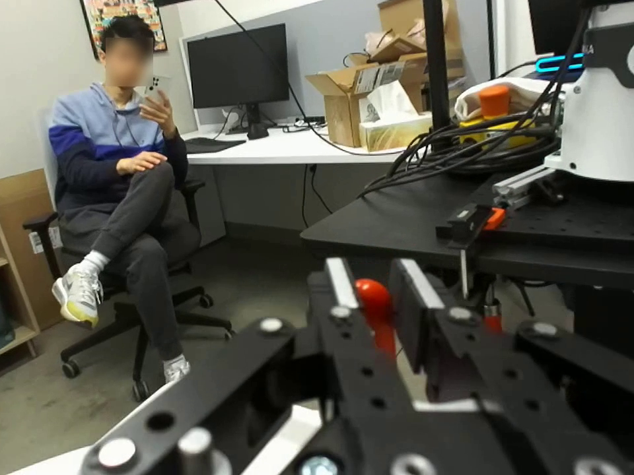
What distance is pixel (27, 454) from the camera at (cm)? roughly 141.4cm
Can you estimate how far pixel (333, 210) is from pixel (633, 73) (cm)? roughly 210.9cm
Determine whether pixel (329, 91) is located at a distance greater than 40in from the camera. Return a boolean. true
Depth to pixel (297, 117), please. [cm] roughly 241.6cm
